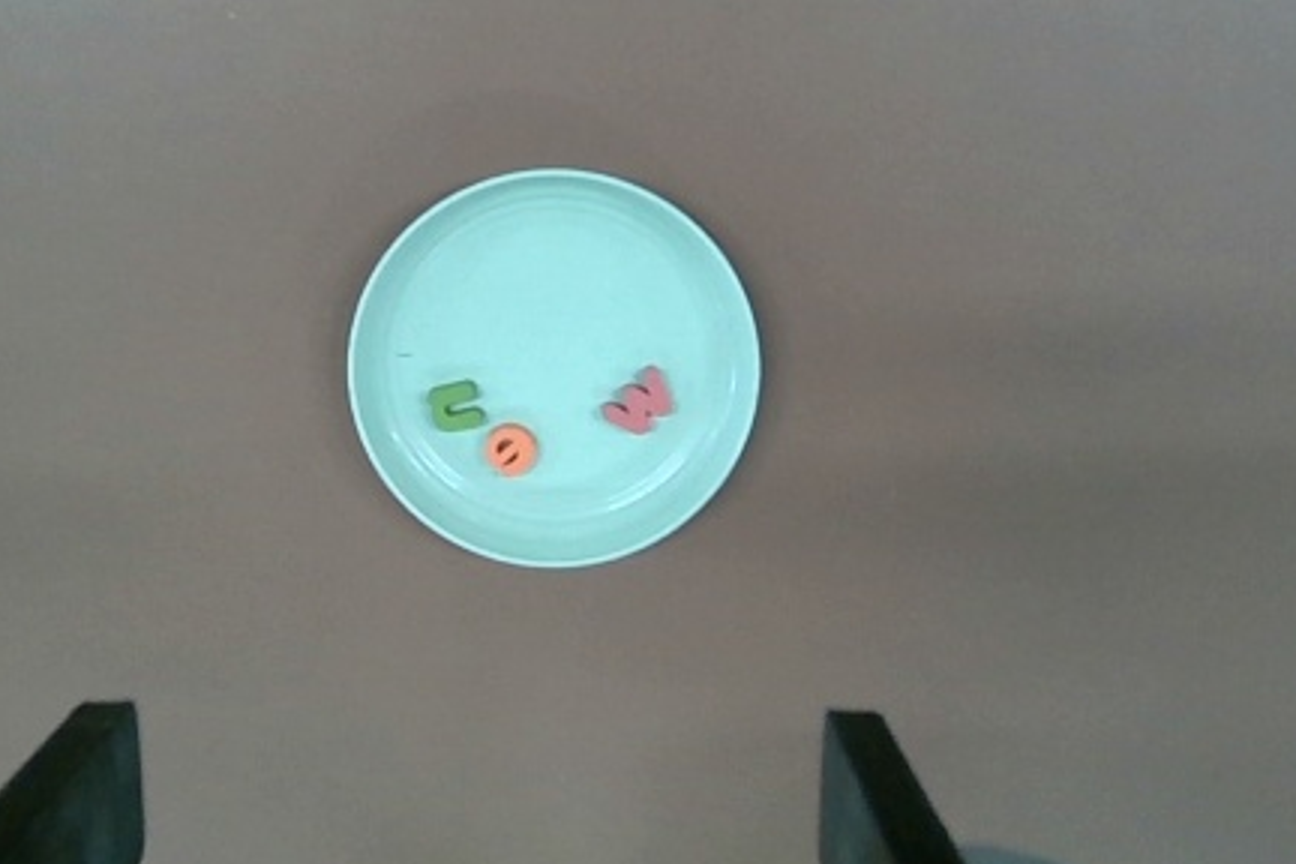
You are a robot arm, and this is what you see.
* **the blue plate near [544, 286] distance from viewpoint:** 57.1 centimeters
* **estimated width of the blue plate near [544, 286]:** 19.8 centimeters
